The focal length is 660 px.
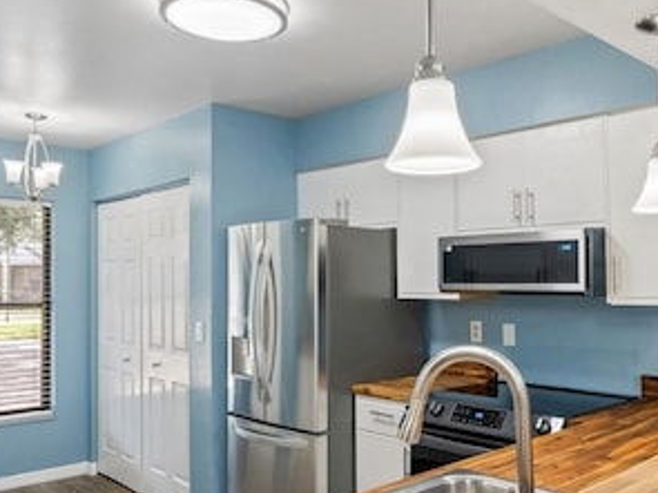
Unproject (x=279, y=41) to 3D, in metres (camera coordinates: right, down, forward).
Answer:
(-0.20, -0.90, 3.05)

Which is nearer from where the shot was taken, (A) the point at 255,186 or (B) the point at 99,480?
(A) the point at 255,186

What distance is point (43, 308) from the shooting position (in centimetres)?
520

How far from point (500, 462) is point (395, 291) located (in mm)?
1912

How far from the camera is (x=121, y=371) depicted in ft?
16.3

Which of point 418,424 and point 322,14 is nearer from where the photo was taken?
point 418,424

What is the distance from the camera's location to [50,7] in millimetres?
2757

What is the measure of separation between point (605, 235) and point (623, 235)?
3.0 inches

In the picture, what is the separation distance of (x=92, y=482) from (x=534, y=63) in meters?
4.19

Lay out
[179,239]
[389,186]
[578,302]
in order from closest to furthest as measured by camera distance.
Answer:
[578,302] < [389,186] < [179,239]

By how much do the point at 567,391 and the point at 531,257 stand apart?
2.37 ft

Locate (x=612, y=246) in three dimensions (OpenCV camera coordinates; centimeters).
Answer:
(116, 0, 259)

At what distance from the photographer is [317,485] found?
10.7ft

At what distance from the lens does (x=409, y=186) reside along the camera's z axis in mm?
3475

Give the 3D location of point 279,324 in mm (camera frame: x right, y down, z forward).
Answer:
(-243, 417, 3468)

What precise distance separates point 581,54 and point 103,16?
1977mm

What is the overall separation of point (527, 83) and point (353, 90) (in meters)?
1.04

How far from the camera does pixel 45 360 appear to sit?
518cm

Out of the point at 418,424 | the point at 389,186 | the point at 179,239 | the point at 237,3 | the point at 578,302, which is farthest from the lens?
the point at 179,239

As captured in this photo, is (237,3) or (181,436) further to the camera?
(181,436)

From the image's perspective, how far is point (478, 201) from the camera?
3.12 meters

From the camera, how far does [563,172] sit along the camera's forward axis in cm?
279

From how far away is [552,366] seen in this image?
3.05 meters
